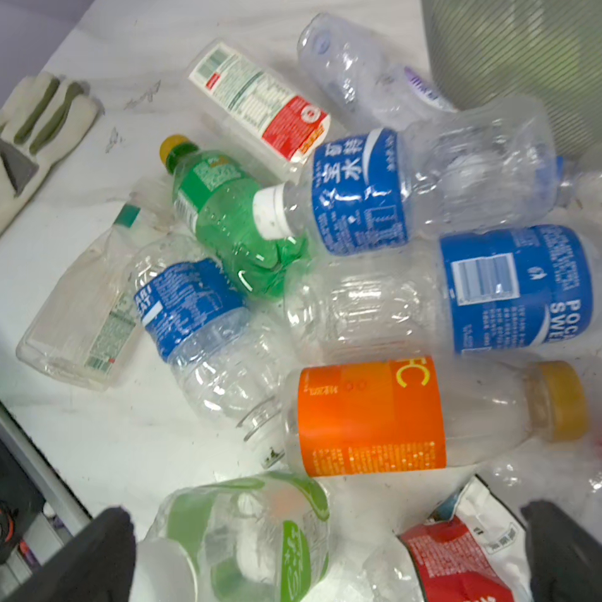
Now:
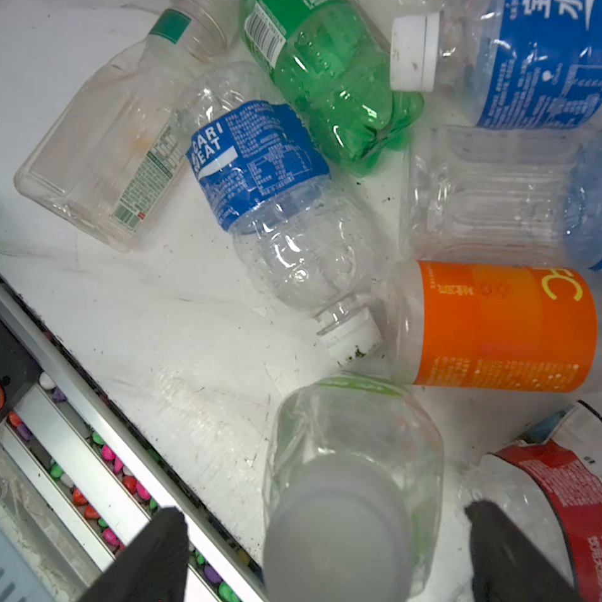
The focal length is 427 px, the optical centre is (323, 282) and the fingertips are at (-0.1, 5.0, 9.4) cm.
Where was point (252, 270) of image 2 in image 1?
[188, 393]
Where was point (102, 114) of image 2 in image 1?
[81, 287]
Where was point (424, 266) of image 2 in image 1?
[304, 373]
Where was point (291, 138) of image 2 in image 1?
[207, 285]
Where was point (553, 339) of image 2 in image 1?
[406, 422]
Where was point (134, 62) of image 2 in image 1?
[103, 245]
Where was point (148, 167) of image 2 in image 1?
[112, 322]
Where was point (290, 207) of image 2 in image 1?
[208, 339]
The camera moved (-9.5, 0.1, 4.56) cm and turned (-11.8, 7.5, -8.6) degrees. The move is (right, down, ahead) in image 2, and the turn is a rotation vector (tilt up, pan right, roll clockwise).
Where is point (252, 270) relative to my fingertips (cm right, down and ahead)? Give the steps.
In image 1: (188, 393)
Lens distortion: small
Corrected for the turn = (188, 393) rotated by (11.8, -7.5, 8.6) degrees = (119, 280)
Disparity in x = 119 - 252 = -133 px
Pixels from centre = 119 - 323 = -204 px
Depth = (focal length * move right - pixels from centre * move ahead) / disparity = (427 * (-9.5) - (-204) * 4.56) / (-133) = (-4056.5 - (-930.24)) / (-133) = -3126.26 / (-133) = 23.5 cm
Right of the camera = (x - centre x) * depth / focal length = (252 - 323) * 23.5 / 427 = -3.9 cm
Down from the camera = (y - centre y) * depth / focal length = (270 - 282) * 23.5 / 427 = -0.7 cm
Offset = (right, down, depth) - fingertips = (-3.9, -0.7, 23.5) - (-0.1, 5.0, 9.4) = (-3.8, -5.7, 14.1) cm
Between the fingers? no
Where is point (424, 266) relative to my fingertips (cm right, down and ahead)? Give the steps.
In image 1: (304, 373)
Lens distortion: small
Corrected for the turn = (304, 373) rotated by (11.8, -7.5, 8.6) degrees = (242, 277)
Disparity in x = 242 - 424 = -182 px
Pixels from centre = 242 - 323 = -81 px
Depth = (focal length * move right - pixels from centre * move ahead) / disparity = (427 * (-9.5) - (-81) * 4.56) / (-182) = (-4056.5 - (-369.36)) / (-182) = -3687.14 / (-182) = 20.3 cm
Right of the camera = (x - centre x) * depth / focal length = (424 - 323) * 20.3 / 427 = 4.8 cm
Down from the camera = (y - centre y) * depth / focal length = (266 - 282) * 20.3 / 427 = -0.8 cm
Offset = (right, down, depth) - fingertips = (4.8, -0.8, 20.3) - (-0.1, 5.0, 9.4) = (4.9, -5.8, 10.9) cm
Between the fingers? no
